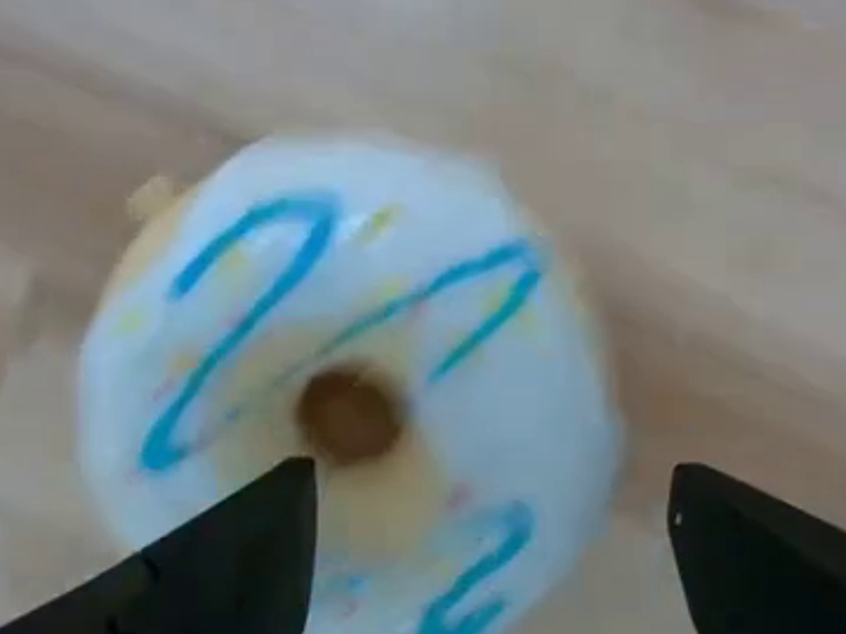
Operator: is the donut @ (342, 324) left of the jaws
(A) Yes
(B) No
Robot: A
